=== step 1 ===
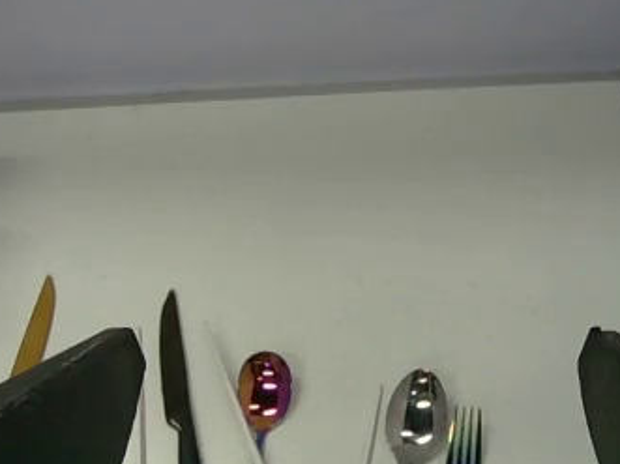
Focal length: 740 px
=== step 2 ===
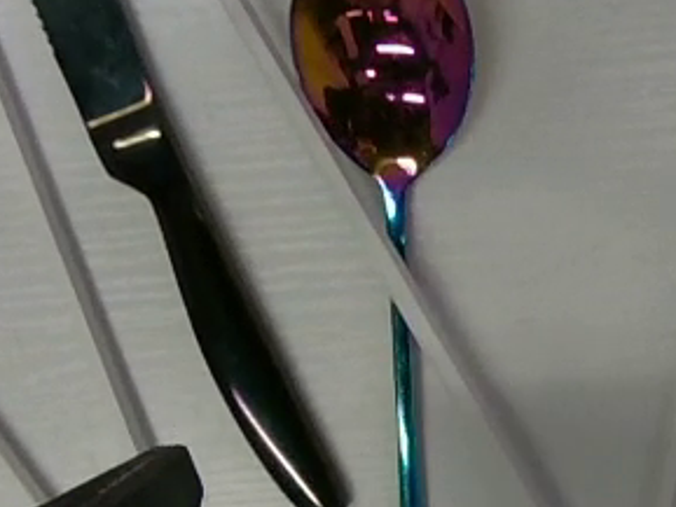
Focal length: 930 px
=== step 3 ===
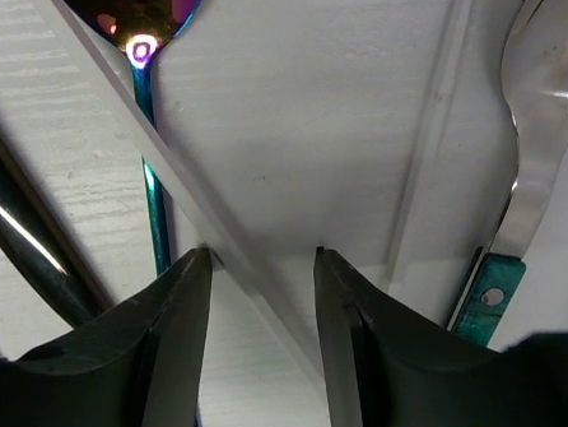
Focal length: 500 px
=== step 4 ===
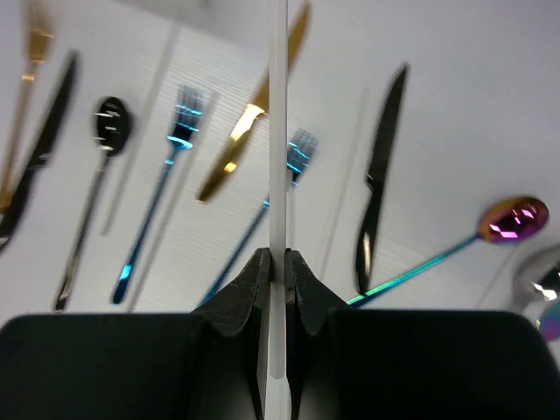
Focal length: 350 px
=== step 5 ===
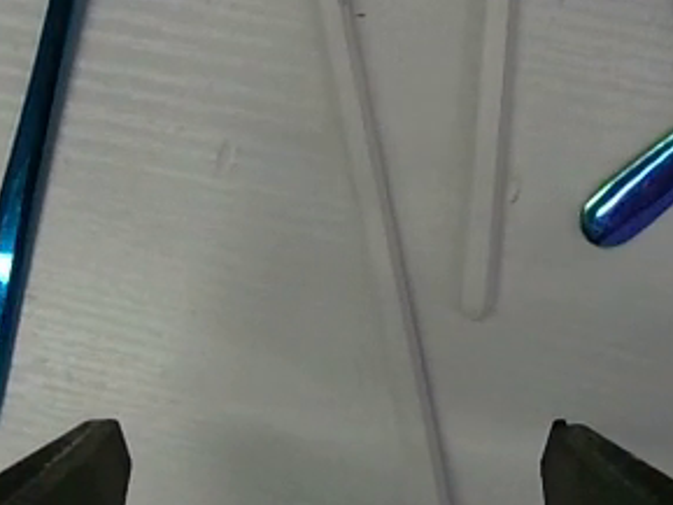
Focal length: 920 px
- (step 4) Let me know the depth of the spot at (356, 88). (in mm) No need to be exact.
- The camera is separated from the spot at (356, 88) by 335mm.
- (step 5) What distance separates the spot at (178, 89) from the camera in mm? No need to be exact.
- From where the picture was taken, the spot at (178, 89) is about 169mm away.
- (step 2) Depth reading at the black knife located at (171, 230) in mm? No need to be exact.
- The black knife located at (171, 230) appears at a camera distance of 227mm.
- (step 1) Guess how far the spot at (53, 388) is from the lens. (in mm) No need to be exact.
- Along the camera's viewing axis, the spot at (53, 388) is 112mm out.
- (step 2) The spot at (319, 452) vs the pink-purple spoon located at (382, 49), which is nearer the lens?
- For the spot at (319, 452) versus the pink-purple spoon located at (382, 49), closer to the camera is the pink-purple spoon located at (382, 49).
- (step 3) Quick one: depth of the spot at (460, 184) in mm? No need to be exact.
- The spot at (460, 184) appears at a camera distance of 140mm.
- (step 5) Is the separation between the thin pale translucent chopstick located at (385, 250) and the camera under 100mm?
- no
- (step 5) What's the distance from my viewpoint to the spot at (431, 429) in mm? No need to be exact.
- From where the picture was taken, the spot at (431, 429) is about 182mm away.
